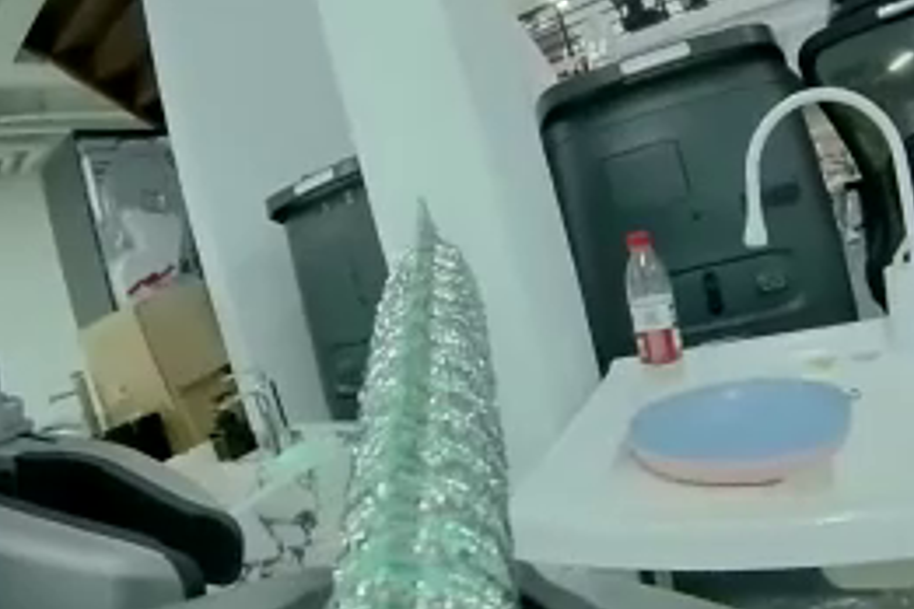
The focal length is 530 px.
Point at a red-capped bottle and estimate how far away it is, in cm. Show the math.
Location: (656, 302)
Opposite edges: (639, 231), (661, 362)
Apparent size = sqrt((661 - 639)^2 + (362 - 231)^2) = 133 px
Actual size: about 19.3 cm
Distance from the camera = focal length * actual size / apparent size = 530 * 19.3 / 133 = 76.9 cm
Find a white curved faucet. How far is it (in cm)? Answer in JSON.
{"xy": [912, 288], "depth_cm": 54.4}
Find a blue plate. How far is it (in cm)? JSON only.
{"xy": [737, 428], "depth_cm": 58.3}
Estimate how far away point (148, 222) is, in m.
2.134
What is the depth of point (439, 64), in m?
0.701
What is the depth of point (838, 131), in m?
0.981
